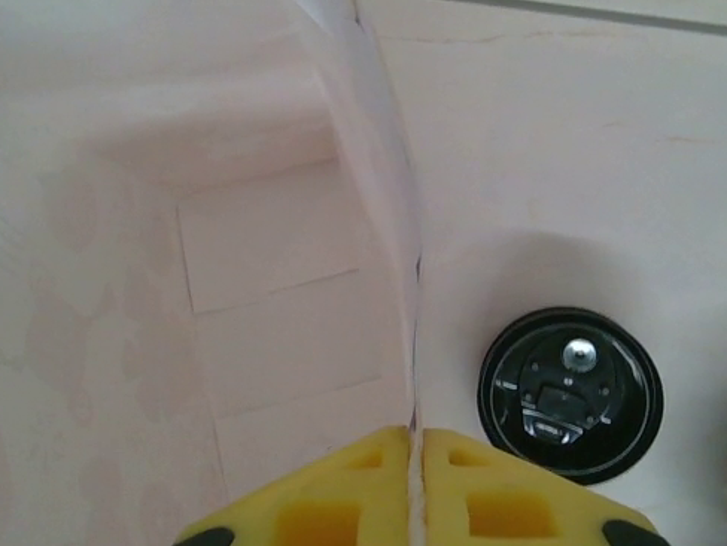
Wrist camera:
How far into the scene is the surface at (423, 17), counting from the camera in millimetres? Just the number. Answer: 361
How far into the scene is the surface at (659, 103), counting from the camera in millimetres? Just the number. Answer: 333
How far into the scene is the surface at (225, 200), counting from the camera in millimetres? Just the number. Answer: 365
How far into the scene is the surface at (534, 527), counting from the camera in millimetres? Just the number. Answer: 70
How far into the scene is the surface at (675, 170), counting from the camera in millimetres? Just the number. Answer: 328
How far into the scene is the surface at (481, 236), counting from the camera in millimetres? Just the number. Answer: 340
